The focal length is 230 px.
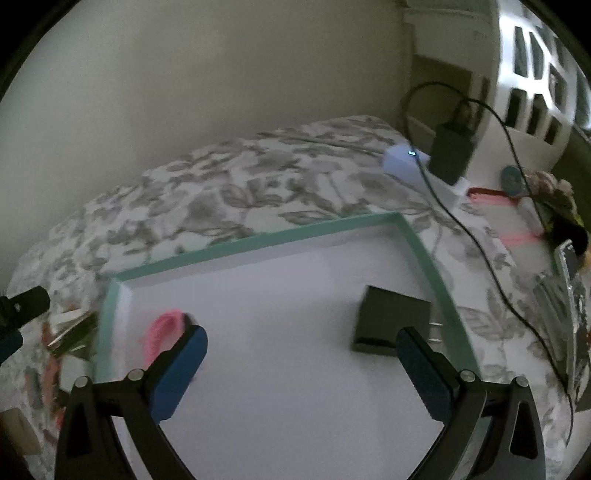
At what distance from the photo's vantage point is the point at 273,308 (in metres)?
0.178

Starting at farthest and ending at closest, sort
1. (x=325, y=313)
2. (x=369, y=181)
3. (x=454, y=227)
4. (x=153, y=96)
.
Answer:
(x=153, y=96)
(x=369, y=181)
(x=454, y=227)
(x=325, y=313)

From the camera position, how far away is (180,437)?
117mm

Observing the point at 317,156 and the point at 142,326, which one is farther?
the point at 317,156

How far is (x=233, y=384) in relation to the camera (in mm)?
144

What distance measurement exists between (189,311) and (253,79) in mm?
416

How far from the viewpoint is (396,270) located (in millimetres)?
186

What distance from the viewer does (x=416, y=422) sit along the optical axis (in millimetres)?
114

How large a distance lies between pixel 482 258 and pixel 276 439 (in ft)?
0.828

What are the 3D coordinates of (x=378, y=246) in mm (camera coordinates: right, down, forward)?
(73, -13, 201)

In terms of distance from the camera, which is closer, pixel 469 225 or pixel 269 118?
pixel 469 225

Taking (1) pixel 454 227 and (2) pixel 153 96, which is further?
(2) pixel 153 96

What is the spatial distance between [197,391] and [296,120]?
483 mm

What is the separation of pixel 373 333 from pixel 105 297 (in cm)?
28.9

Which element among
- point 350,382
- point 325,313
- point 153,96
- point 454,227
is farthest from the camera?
point 153,96

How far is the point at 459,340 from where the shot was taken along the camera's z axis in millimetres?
127

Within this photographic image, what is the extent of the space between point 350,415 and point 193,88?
0.524m

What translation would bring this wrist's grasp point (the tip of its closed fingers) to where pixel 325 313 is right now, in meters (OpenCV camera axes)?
(0.019, 0.004, 0.042)

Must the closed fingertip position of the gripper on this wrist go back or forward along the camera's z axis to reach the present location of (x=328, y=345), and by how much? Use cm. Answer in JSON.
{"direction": "forward", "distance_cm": 2.8}

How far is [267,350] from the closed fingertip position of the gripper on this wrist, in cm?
4.9

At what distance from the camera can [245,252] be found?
0.193 meters

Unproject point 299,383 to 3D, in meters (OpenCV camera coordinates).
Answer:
(0.000, 0.086, 0.143)

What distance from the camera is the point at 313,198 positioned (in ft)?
0.821

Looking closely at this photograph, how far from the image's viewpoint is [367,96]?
391 millimetres

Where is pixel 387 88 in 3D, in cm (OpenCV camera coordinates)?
(20.0, -39.0, 37.7)

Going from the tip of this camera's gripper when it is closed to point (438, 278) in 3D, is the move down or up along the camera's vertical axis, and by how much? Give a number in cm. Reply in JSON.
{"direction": "up", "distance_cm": 2.3}

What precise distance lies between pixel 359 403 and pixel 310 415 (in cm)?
3.4
